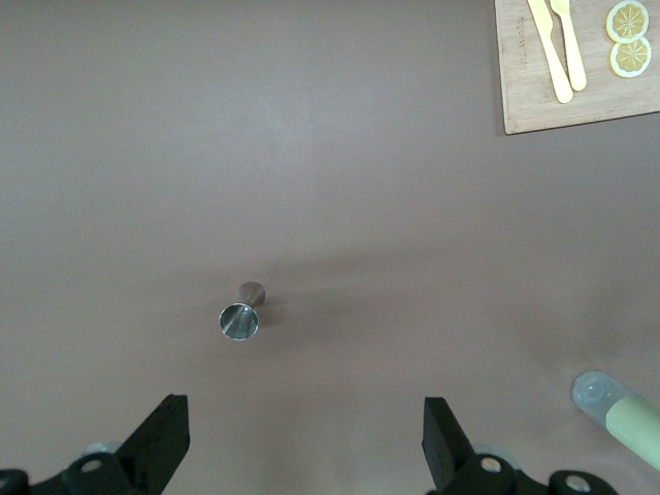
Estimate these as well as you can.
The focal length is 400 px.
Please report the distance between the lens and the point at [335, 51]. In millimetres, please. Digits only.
545
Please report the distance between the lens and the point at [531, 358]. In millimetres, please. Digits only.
659
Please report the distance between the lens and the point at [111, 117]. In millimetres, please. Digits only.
539
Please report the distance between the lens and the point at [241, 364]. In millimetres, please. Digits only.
622
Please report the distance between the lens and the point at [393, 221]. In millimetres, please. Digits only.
597
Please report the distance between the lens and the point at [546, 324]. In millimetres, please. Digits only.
649
